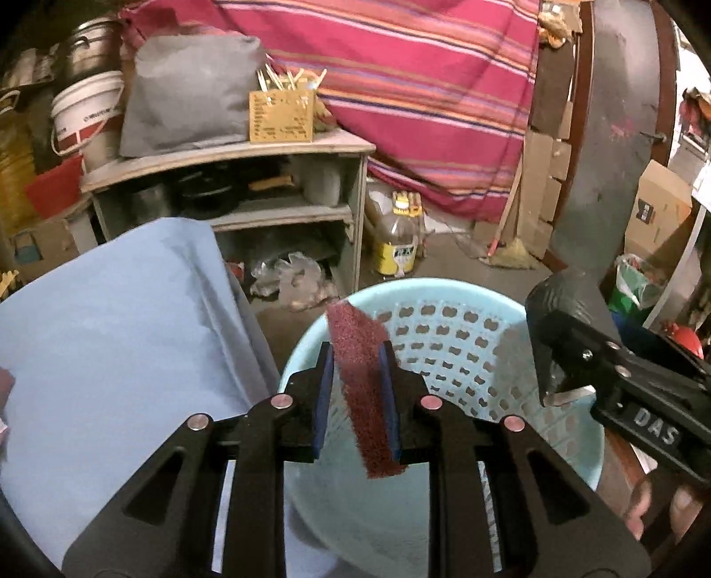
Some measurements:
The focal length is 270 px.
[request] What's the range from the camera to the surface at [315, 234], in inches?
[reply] 39.6 inches
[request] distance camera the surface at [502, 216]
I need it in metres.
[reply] 1.243 metres
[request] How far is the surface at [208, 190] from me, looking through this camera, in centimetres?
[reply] 62.0 centimetres
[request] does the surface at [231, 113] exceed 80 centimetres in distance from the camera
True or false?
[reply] False
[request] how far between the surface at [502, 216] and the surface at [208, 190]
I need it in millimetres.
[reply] 1306 millimetres
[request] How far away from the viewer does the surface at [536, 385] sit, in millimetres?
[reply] 214 millimetres
